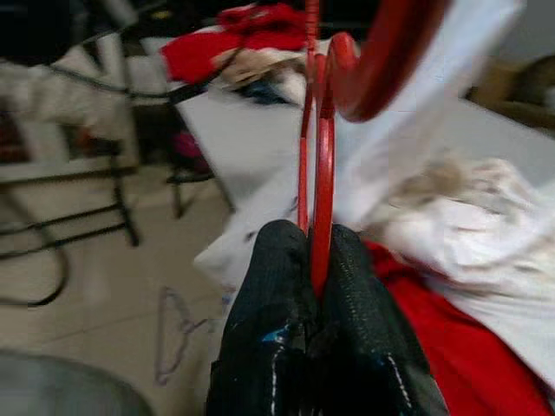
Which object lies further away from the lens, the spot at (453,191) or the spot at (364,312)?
The spot at (453,191).
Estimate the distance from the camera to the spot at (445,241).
292 millimeters.
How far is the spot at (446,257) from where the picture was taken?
284 millimeters.
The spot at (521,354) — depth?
240 millimeters.
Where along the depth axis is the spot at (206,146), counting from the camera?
549 millimeters.
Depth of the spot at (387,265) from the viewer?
326 millimeters.
